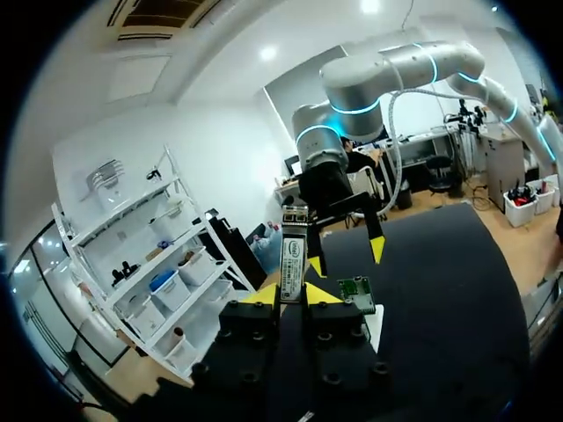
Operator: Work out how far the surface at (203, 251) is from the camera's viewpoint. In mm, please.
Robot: The camera is 1390 millimetres from the surface at (203, 251).
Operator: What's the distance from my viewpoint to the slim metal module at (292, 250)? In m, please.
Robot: That's 0.097 metres.
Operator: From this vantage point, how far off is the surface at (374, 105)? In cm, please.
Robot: Estimated at 26.5 centimetres.
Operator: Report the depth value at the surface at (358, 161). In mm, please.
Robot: 1853 millimetres.
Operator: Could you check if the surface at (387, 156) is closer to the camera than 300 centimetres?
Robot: yep
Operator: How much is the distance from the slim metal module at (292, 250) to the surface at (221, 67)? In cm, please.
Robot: They're about 241.1 centimetres apart.
